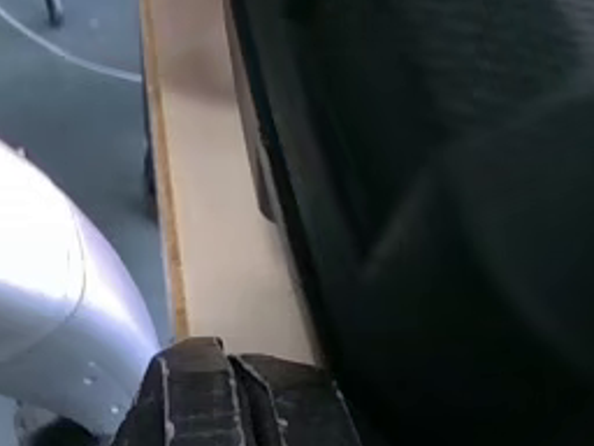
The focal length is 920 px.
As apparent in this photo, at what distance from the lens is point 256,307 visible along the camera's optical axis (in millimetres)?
116

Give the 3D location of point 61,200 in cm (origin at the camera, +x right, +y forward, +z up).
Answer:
(-10.2, 39.9, 1.0)

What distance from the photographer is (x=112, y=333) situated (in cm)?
41.8

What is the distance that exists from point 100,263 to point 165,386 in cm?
34.2

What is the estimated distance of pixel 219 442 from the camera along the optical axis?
7.1 cm

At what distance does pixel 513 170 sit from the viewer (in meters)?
0.09

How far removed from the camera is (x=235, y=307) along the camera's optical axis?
0.12m

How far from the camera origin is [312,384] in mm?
88

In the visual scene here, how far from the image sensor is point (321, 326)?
0.10 metres

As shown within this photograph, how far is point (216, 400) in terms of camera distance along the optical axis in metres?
0.08

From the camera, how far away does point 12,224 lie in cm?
36.5

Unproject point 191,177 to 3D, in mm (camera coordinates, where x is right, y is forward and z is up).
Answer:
(-16, 140, 7)

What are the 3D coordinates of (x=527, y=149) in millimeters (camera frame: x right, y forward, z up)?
(22, 94, 7)
